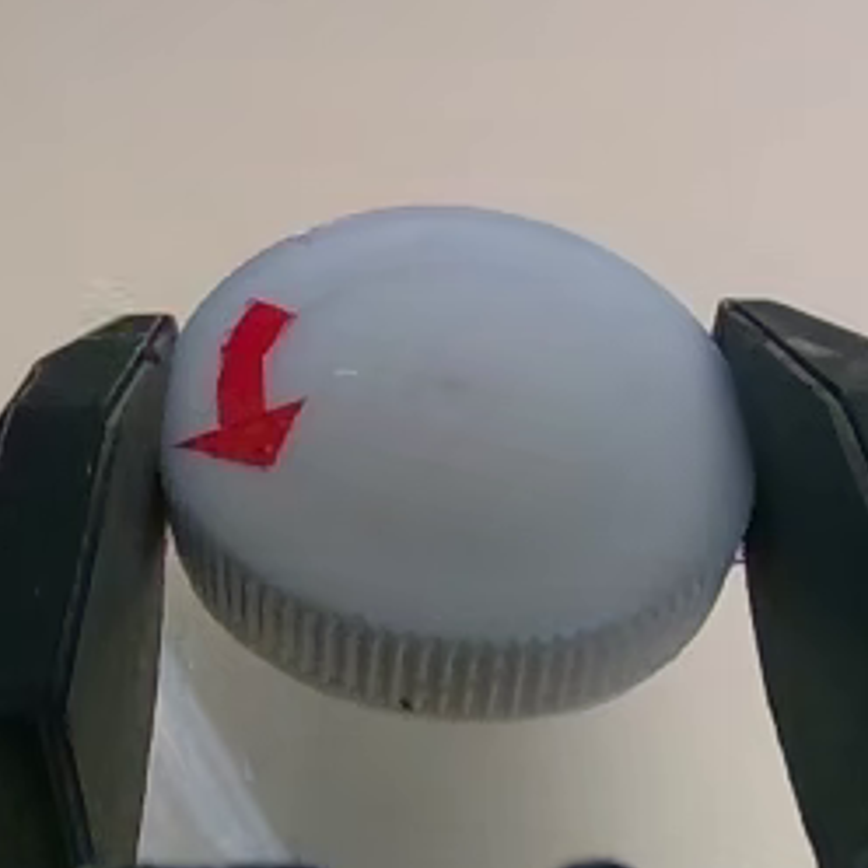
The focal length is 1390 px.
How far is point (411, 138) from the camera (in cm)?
39.7
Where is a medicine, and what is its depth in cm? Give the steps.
Location: (463, 467)
Edge pixels: (162, 462), (747, 462)
Apparent size = 747 - 162 = 585 px
Physical size ≈ 4.8 cm
Depth = focal length * physical size / apparent size = 1390 * 4.8 / 585 = 11.4 cm
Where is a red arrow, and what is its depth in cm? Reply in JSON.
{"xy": [253, 432], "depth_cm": 11.3}
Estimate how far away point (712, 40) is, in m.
0.415
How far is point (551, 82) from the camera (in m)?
0.409
